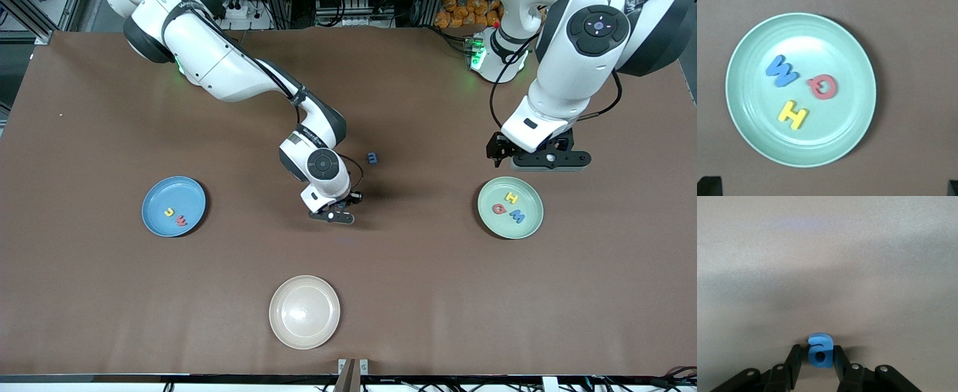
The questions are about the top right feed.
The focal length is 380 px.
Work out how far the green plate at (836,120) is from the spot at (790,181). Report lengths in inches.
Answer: I'd say 4.5 in.
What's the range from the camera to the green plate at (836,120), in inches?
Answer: 20.0 in.
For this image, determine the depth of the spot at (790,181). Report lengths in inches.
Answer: That's 21.7 in.
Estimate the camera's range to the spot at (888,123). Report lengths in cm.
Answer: Maybe 50.2 cm.
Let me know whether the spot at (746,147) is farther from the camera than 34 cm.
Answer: Yes.
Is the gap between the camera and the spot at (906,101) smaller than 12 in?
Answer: No.
